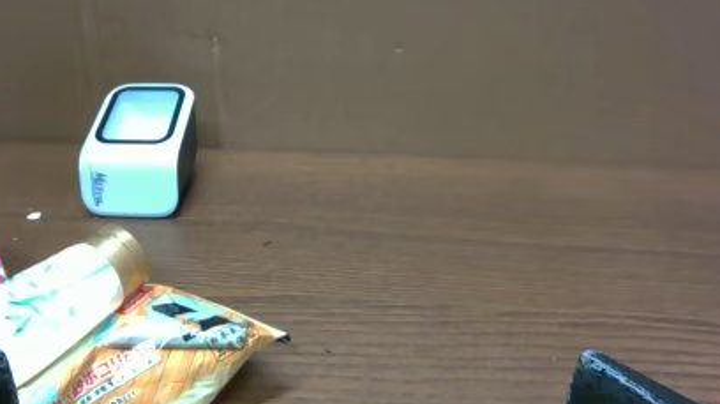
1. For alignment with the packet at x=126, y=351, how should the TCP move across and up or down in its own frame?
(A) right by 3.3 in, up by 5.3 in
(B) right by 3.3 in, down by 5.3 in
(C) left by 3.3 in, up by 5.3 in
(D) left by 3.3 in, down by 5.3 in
D
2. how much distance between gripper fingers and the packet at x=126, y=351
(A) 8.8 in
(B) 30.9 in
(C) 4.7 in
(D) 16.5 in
A
